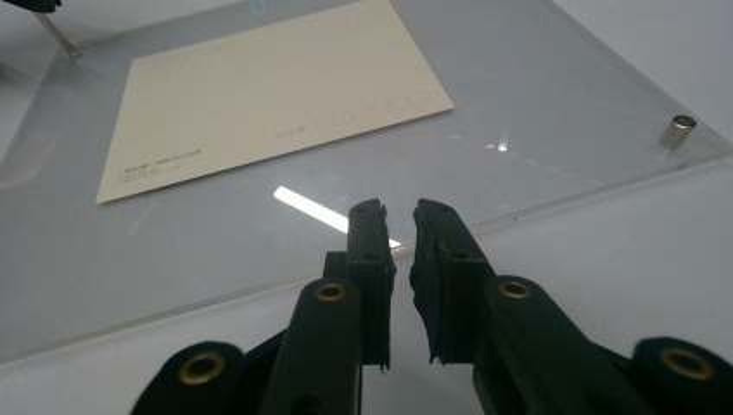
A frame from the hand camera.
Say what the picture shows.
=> The picture shows a black two-jaw gripper in front of a clear sheet with a cream-coloured card or envelope lying on it.
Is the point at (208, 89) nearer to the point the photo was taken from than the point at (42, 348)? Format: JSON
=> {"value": false}
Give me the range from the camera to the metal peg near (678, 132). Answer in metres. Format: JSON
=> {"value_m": 0.16}
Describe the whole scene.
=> A cream-coloured card or envelope with small printing lies on a clear sheet that has metal posts near its corners. The surface around it is pale, and bright reflections show on the sheet. Black gripper jaws with brass-coloured rings at their joints reach in from the bottom of the view.
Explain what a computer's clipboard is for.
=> The clipboard temporarily holds copied or cut data so it can be pasted somewhere else.
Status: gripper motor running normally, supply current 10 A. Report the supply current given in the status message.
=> The supply current is 10 A.
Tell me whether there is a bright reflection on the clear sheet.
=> Yes, a bright white streak is reflected on the sheet.
